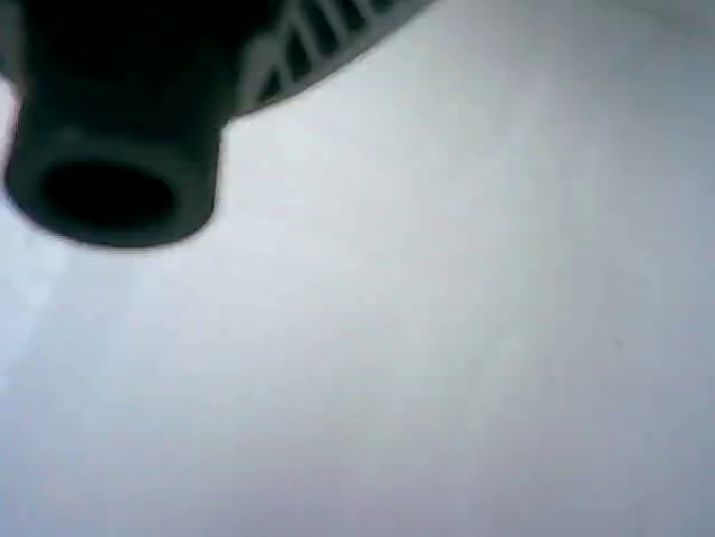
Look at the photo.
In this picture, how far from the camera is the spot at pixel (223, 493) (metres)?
0.232 metres
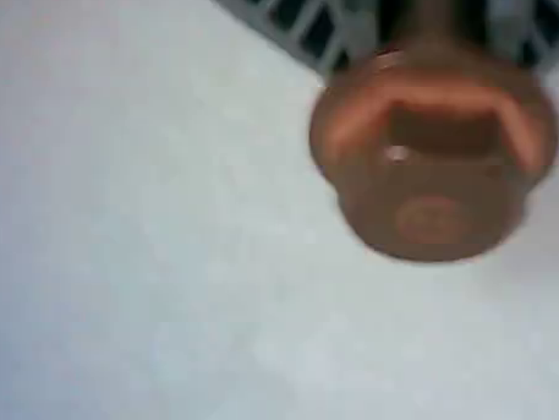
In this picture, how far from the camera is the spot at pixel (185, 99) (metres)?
0.145 metres
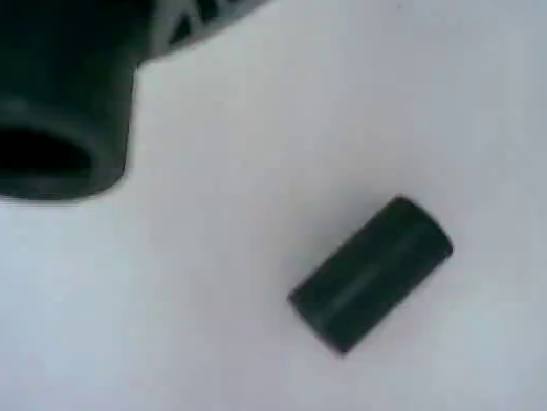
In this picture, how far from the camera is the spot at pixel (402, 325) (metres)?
0.220 metres
